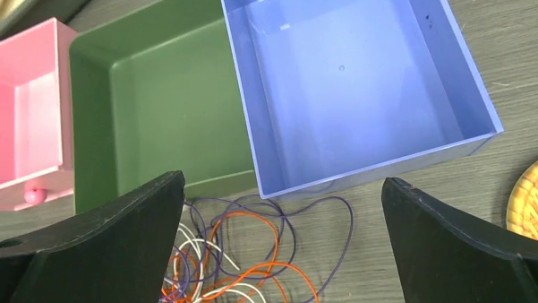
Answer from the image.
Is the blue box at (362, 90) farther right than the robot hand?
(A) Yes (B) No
A

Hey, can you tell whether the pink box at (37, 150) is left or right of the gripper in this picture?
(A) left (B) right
A

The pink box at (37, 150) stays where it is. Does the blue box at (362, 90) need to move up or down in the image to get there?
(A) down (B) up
A

